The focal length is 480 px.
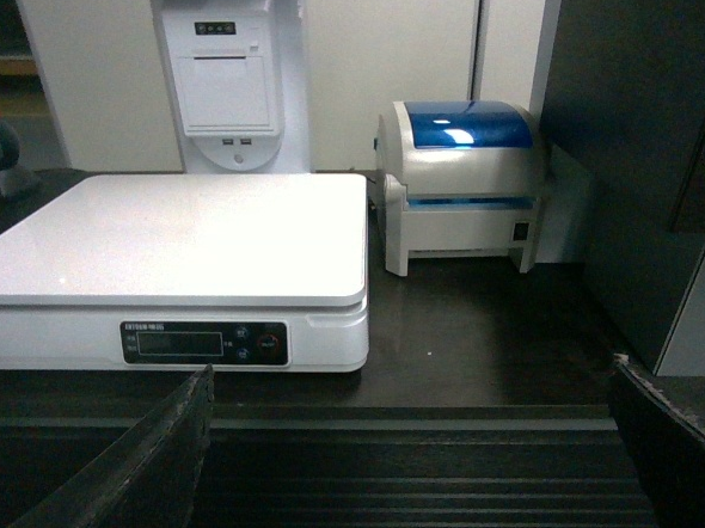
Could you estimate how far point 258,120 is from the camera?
612 mm

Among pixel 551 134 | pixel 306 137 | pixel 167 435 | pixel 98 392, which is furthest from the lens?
pixel 306 137

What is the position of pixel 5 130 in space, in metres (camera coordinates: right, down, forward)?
(-0.542, -0.208, 0.760)

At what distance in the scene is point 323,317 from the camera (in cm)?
37.0

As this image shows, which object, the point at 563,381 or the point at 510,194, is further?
the point at 510,194

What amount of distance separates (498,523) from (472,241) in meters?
0.290

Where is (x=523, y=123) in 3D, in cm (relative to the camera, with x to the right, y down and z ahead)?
(18.0, -14.7, 50.3)

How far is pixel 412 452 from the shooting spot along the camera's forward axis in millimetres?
401

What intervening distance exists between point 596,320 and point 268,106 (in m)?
0.451

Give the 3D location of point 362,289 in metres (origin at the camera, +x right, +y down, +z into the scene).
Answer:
(0.008, 0.020, 0.373)

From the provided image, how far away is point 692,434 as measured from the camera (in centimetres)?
7.5

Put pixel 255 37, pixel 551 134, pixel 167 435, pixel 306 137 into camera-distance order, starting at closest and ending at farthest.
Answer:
1. pixel 167 435
2. pixel 551 134
3. pixel 255 37
4. pixel 306 137

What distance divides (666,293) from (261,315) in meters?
0.325

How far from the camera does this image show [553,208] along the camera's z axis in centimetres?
52.7

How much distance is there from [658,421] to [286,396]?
33.5 cm

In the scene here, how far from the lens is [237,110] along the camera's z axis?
60.7cm

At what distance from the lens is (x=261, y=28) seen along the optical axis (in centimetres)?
56.2

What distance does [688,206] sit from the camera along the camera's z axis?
0.929 feet

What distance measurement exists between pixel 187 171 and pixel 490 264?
442 mm

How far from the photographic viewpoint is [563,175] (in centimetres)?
50.5

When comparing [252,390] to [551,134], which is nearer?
[252,390]

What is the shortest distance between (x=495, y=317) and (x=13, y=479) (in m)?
0.462

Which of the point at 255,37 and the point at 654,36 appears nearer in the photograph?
the point at 654,36
